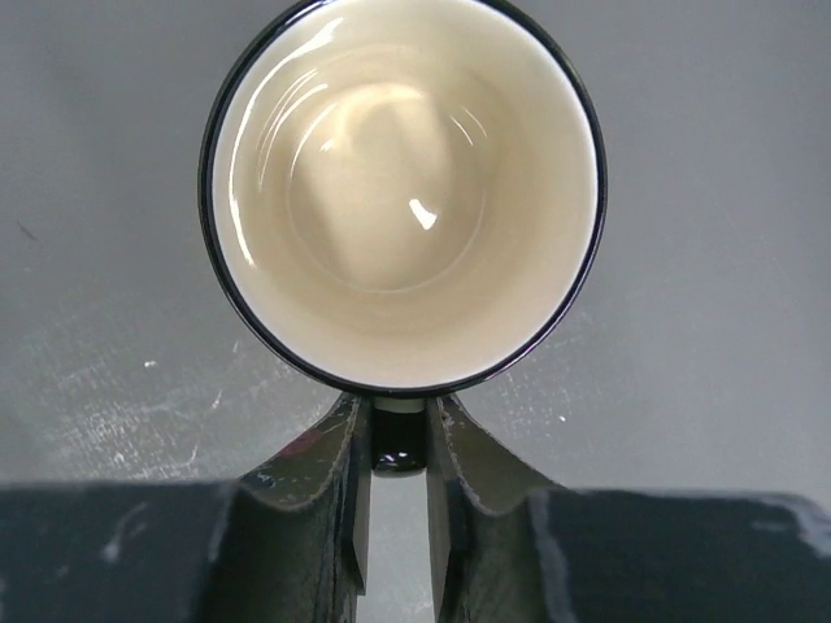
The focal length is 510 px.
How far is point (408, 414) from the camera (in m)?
0.130
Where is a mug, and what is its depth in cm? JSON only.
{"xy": [403, 168], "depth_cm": 14.2}
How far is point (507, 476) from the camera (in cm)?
7.8
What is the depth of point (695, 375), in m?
0.230
